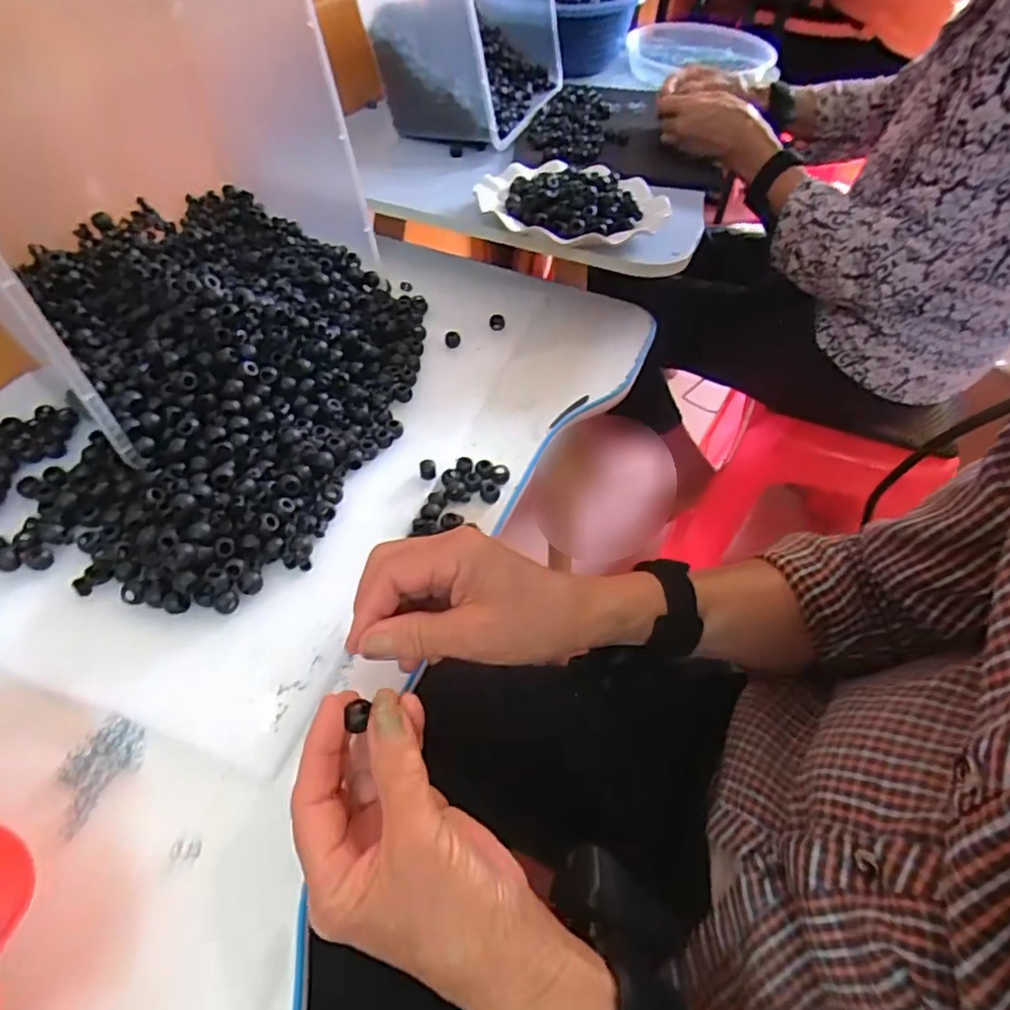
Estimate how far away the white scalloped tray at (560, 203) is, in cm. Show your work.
Edges: (474, 193), (669, 215)
True size ~ 19.4 cm
Apparent size = sqrt((669 - 474)**2 + (215 - 193)**2) = 196 px
Focal length ~ 620 px
Distance from the camera = focal length * true size / apparent size = 620 * 19.4 / 196 = 61.4 cm
